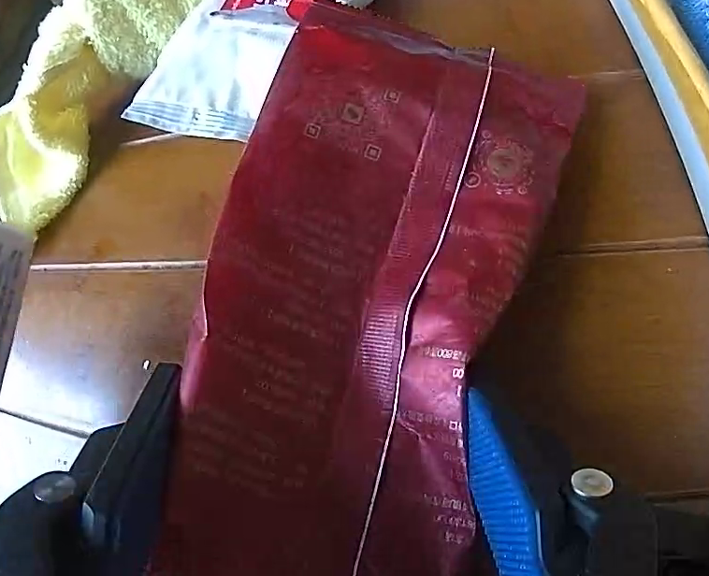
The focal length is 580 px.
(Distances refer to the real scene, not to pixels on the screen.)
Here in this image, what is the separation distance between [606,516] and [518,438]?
0.02 m

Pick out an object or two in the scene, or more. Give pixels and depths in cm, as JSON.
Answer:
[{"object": "dark red foil pouch", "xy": [357, 291], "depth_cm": 11.5}]

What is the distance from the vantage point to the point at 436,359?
0.11 m

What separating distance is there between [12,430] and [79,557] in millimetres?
145

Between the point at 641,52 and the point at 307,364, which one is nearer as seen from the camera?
the point at 307,364

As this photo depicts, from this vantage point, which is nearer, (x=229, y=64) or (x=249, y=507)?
(x=249, y=507)

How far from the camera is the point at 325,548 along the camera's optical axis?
3.98 inches

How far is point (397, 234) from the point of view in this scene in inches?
4.71

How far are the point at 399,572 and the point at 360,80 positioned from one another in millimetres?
113

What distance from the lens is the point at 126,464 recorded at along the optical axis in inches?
3.27

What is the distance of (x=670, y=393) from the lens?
11.8 centimetres

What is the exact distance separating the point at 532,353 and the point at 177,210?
0.443 feet

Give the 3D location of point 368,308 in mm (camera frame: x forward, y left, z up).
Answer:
(115, -3, -4)

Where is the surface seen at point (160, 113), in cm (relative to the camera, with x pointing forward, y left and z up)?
(18.8, 6.8, 6.1)

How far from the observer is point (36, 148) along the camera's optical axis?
219mm

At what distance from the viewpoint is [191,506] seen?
0.10 meters

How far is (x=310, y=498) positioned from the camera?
0.340 ft
